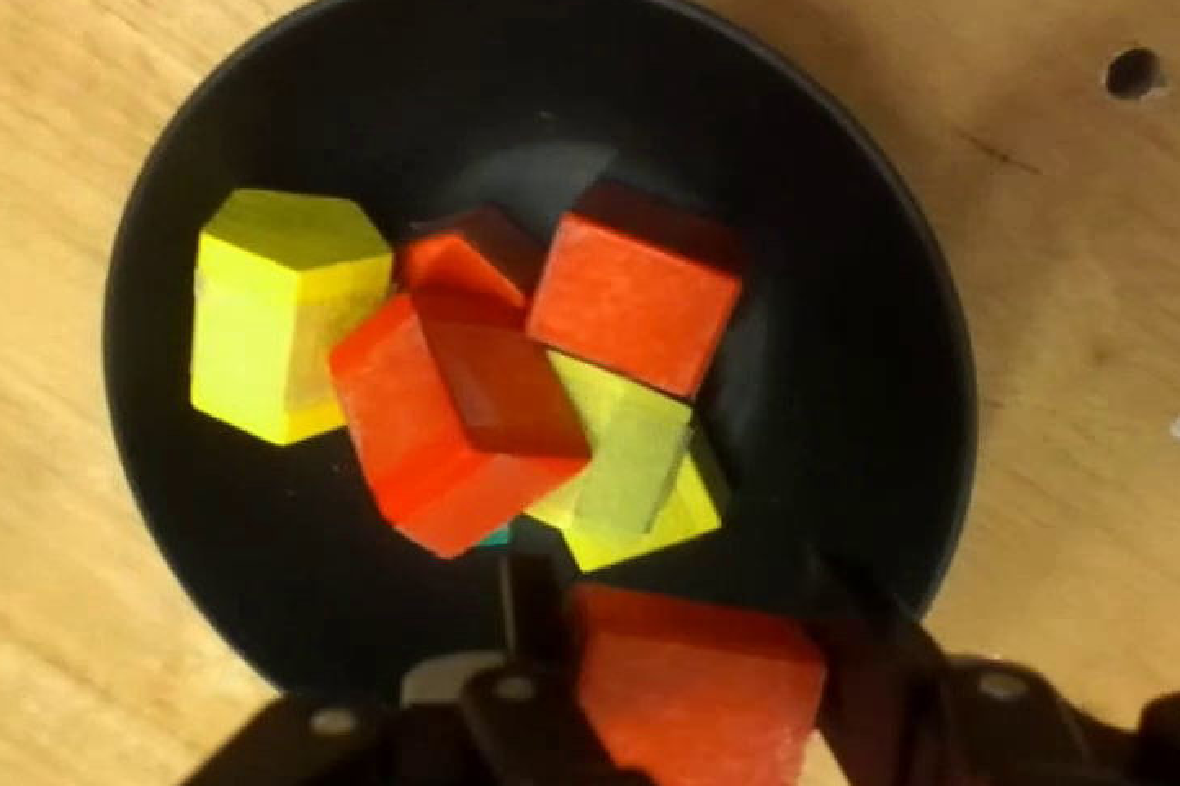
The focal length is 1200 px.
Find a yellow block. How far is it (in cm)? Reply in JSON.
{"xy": [285, 317], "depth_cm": 23.2}
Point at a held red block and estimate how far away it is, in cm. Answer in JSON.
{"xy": [701, 716], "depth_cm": 15.7}
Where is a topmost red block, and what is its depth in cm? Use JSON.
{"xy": [458, 424], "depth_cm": 21.9}
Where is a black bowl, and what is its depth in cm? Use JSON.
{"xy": [873, 348], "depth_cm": 23.5}
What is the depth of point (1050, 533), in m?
0.280
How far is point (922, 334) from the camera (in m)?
0.209
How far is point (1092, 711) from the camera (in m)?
0.298
